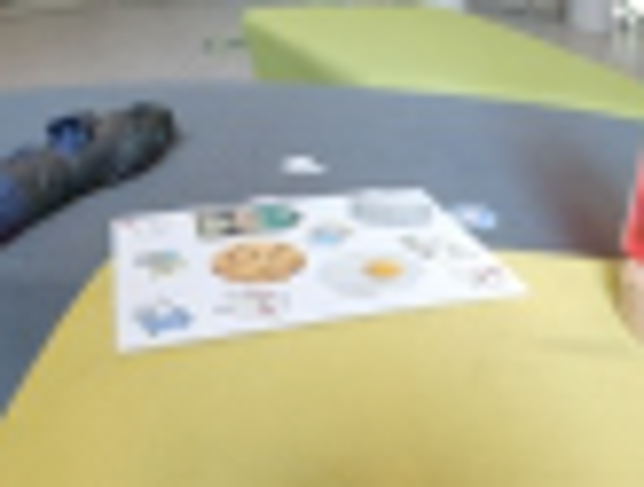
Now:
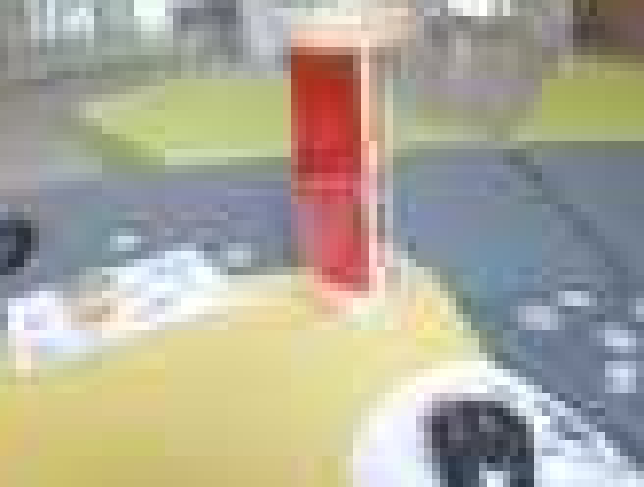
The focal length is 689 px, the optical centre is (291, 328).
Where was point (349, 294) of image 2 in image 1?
out of view
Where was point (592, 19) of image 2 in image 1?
out of view
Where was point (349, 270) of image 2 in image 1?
out of view
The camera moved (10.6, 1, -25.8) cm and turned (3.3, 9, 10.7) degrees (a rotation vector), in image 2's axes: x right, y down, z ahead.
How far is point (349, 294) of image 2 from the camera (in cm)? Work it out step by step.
Same point in image 1: out of view, so can't triangulate
Estimated depth ~ 58.0 cm
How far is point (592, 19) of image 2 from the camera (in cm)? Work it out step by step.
Same point in image 1: out of view, so can't triangulate
Estimated depth ~ 447.5 cm
